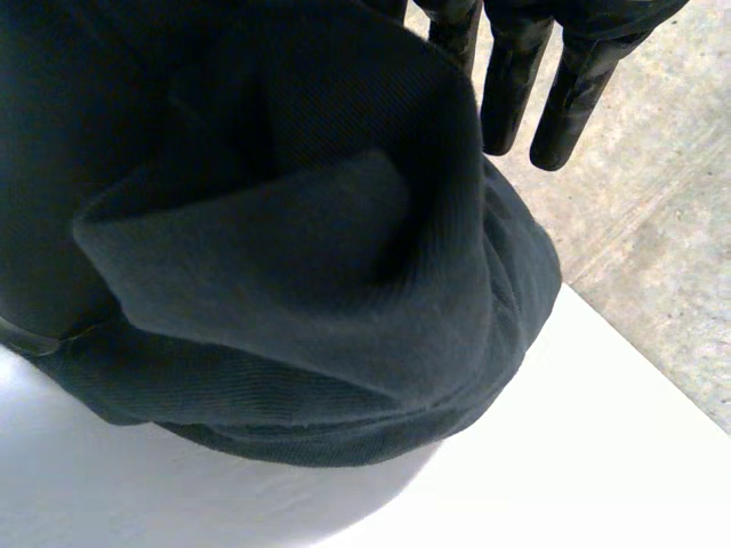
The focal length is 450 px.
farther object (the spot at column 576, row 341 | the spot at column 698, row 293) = The spot at column 698, row 293.
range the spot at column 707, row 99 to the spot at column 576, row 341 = 38cm.
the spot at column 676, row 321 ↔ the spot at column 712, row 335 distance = 4cm.
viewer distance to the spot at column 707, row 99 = 52cm.
